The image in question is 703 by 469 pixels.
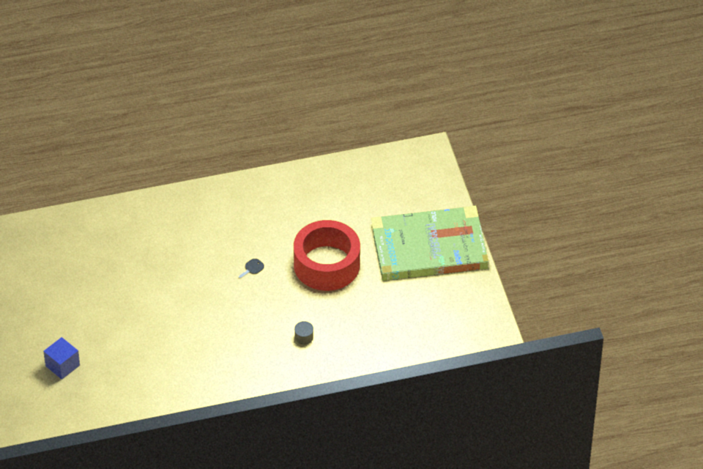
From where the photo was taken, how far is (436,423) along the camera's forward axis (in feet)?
13.498

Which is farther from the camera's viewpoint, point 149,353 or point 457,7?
point 457,7

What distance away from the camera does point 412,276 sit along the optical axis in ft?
15.113

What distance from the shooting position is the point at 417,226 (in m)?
4.651

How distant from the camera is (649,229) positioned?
5.605 meters

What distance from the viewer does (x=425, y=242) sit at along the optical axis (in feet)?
15.192

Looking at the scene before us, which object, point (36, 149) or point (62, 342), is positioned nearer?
point (62, 342)

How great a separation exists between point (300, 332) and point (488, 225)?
1.166 m

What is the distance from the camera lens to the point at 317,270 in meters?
4.555

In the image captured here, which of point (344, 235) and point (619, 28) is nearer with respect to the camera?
point (344, 235)

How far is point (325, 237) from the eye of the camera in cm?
463.0

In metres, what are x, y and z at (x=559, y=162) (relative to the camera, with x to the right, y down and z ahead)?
(0.408, -0.141, 5.716)

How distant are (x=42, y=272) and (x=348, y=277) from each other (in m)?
0.485

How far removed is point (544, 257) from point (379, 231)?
97.1 cm

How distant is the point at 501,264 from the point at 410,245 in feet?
3.096

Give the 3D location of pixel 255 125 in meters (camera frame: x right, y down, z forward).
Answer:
(-0.191, -0.215, 5.777)

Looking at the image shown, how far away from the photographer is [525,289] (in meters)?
5.509
